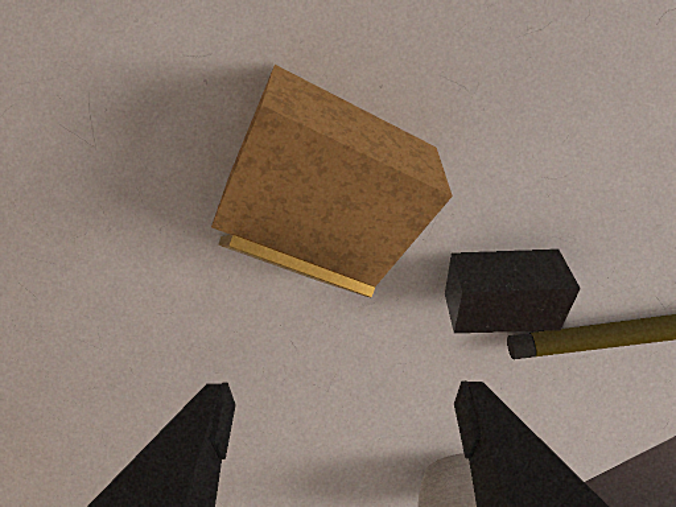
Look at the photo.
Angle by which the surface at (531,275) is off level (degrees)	90 degrees
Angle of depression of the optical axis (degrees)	47 degrees
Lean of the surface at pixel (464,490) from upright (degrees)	9 degrees
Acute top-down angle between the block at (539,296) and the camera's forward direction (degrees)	86 degrees
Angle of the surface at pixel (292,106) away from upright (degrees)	0 degrees
